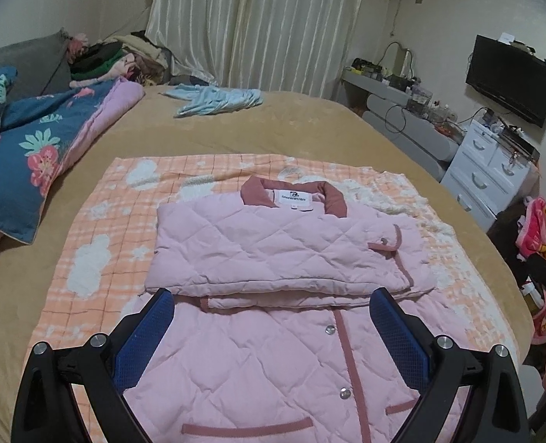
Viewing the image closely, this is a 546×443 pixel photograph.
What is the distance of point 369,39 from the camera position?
2128 millimetres

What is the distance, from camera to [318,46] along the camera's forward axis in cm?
212.3

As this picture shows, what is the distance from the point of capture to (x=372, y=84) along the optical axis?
1.993 meters

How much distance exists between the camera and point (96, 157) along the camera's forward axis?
0.591 meters

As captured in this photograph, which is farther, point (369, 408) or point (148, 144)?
point (148, 144)

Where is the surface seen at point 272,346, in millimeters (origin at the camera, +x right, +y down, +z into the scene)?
(-1, 157, 271)

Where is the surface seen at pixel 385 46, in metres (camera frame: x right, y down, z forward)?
(1.383, -2.147, 2.102)

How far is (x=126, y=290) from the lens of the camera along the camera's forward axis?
1.038 ft

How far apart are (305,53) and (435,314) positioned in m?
2.746

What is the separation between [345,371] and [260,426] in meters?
0.131

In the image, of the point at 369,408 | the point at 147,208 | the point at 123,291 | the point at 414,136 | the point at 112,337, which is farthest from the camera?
the point at 414,136

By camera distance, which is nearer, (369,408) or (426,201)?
(369,408)

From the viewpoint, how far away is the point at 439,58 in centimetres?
144.1

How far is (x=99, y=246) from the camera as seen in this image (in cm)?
36.9

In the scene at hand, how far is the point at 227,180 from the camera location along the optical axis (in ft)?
1.903

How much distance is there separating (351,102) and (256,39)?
137.4 cm

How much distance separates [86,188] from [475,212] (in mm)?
1875

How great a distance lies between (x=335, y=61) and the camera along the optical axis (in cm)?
227.1

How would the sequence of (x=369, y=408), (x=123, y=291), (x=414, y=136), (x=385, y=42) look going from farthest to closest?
(x=385, y=42)
(x=414, y=136)
(x=123, y=291)
(x=369, y=408)

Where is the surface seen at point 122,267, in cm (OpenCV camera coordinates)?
(-25.9, 7.8, 34.8)

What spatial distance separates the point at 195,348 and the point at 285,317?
0.422 feet

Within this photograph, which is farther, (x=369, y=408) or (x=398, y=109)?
(x=398, y=109)

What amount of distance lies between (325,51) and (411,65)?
0.978 m
